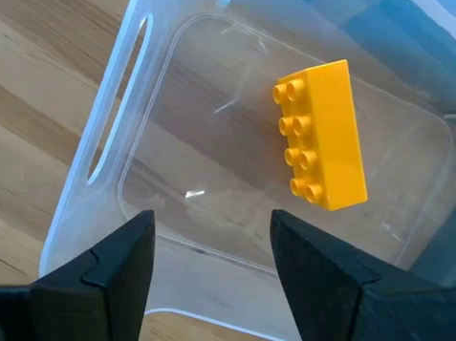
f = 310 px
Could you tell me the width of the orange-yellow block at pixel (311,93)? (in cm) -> 3.1
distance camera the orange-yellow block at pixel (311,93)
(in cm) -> 13.1
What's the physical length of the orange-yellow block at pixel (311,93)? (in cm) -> 6.2
